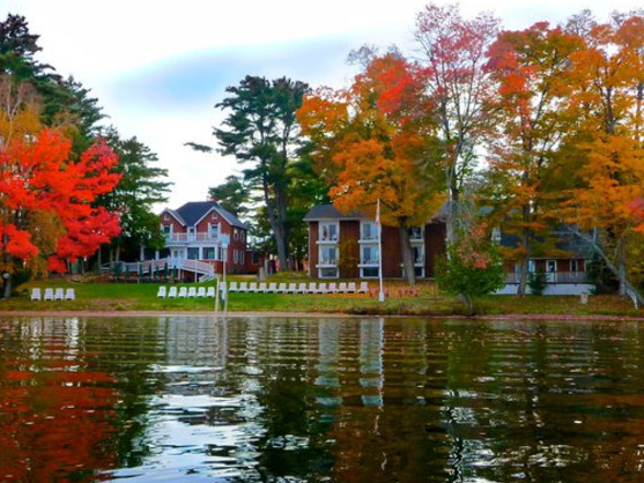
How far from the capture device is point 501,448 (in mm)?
6037

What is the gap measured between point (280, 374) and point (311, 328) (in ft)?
45.0

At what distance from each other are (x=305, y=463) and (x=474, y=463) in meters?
1.37

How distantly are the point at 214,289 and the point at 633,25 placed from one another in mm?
29364

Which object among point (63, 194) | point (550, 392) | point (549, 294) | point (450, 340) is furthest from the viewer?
point (549, 294)

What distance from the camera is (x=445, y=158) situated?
3919cm

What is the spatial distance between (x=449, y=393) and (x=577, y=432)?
8.65ft

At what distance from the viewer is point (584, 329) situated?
984 inches

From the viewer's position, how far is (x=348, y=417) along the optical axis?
7431 millimetres

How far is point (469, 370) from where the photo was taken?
12.0 metres

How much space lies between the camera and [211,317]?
32109 millimetres

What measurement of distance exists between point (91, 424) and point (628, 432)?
216 inches

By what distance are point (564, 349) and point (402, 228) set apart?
32.2 m

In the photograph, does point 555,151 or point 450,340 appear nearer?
point 450,340

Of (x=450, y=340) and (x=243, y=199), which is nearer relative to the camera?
(x=450, y=340)

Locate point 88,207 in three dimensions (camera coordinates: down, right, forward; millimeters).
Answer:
(-2048, -14028, 40416)

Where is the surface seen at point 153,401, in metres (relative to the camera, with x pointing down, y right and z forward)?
(2.05, -2.16, 8.60)

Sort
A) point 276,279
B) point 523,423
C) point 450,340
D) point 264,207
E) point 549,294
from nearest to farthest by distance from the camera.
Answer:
point 523,423
point 450,340
point 549,294
point 276,279
point 264,207

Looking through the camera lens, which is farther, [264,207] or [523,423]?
[264,207]

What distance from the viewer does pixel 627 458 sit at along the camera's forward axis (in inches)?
227

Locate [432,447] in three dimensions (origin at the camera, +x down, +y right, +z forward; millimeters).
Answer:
(1847, 993, 6047)

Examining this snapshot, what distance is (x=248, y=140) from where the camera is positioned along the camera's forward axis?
6457 centimetres

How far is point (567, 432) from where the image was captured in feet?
22.1
